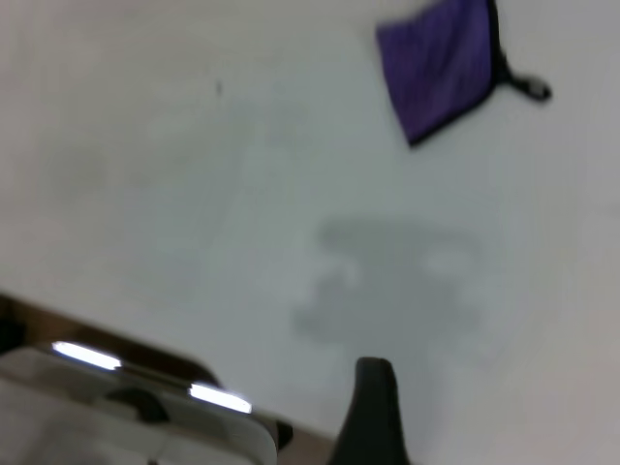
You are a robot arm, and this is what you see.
which is nearer, pixel [457, 389] or the white-grey housing located at [127, 418] Pixel [457, 389].
What's the range from the camera to pixel [482, 183] in centimeters? 53.2 cm.
distance camera pixel [327, 309]
Answer in centimeters. 53.2 cm.
Pixel [482, 183] from the white-grey housing located at [127, 418], distance in centimeters? 59.0 cm.
